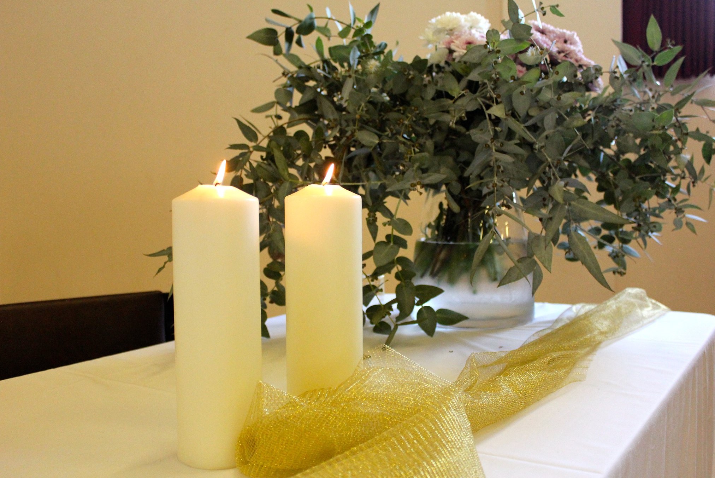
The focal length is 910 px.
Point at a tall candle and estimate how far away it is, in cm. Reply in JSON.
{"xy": [214, 320], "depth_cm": 77.0}
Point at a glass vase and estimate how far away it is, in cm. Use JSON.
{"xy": [486, 276], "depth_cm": 118.2}
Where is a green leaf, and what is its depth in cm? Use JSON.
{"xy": [596, 212], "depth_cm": 99.2}
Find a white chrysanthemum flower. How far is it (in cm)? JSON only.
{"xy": [443, 27], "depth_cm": 120.7}
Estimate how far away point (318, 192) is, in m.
0.82
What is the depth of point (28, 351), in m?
1.25
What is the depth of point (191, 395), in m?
0.78
